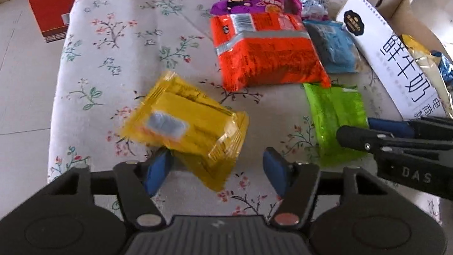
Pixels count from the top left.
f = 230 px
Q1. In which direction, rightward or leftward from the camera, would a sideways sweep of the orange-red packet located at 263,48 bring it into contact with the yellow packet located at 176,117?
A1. leftward

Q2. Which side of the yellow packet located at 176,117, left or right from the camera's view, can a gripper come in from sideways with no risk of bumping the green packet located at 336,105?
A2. left

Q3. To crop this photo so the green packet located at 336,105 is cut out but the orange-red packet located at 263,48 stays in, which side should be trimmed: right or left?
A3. right

